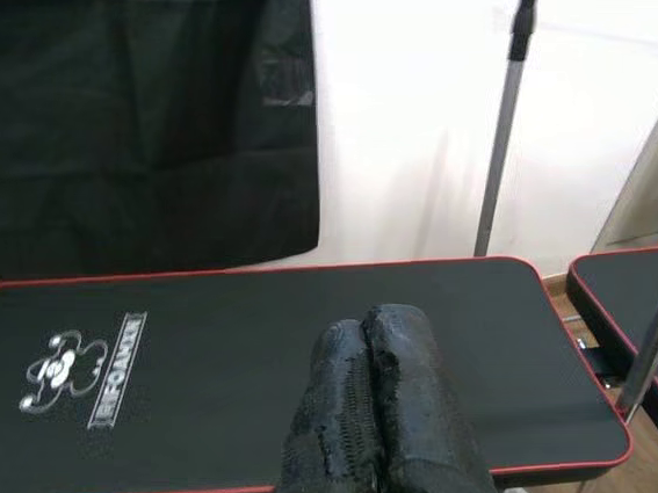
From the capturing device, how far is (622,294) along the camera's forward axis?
57.1 cm

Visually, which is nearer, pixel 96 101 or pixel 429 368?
pixel 429 368

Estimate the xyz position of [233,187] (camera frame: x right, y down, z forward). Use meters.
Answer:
(-0.133, -0.083, 0.664)

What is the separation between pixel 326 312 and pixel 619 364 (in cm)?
33.8

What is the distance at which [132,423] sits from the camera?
0.43 m

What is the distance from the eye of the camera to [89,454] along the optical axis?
0.41 meters

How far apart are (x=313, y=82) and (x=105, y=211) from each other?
0.32 metres

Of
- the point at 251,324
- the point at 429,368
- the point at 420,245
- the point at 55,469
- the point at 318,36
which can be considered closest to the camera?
the point at 429,368

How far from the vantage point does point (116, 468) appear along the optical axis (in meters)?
0.40

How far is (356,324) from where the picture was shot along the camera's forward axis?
93mm

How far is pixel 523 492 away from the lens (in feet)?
2.41

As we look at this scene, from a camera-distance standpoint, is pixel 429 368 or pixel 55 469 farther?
pixel 55 469

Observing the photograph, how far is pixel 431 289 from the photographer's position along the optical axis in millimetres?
557

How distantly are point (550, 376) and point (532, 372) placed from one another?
0.061ft

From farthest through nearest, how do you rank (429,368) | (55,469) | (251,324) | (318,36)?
(318,36), (251,324), (55,469), (429,368)

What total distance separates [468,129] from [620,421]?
51.7 cm

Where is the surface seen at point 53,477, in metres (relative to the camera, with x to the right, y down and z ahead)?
(-0.230, 0.193, 0.394)

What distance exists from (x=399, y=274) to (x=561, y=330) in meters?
0.19

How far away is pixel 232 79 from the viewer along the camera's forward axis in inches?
22.73

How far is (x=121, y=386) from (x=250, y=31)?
0.41 meters

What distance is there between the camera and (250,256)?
74.7 centimetres

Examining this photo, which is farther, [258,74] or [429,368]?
[258,74]

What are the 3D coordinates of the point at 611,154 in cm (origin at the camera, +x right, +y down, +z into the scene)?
(56.4, -18.3, 92.4)
